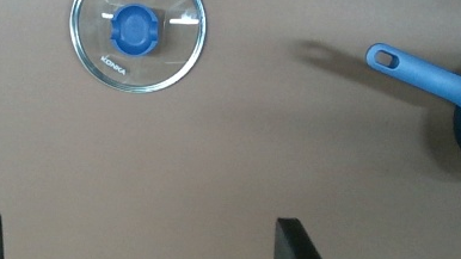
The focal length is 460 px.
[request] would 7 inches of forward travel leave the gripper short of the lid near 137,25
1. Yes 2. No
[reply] 1
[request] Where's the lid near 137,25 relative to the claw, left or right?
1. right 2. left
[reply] 2
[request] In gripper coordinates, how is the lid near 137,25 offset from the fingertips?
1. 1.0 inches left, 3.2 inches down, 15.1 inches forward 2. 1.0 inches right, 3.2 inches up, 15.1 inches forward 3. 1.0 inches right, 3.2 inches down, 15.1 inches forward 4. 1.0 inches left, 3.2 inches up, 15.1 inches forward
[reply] 4
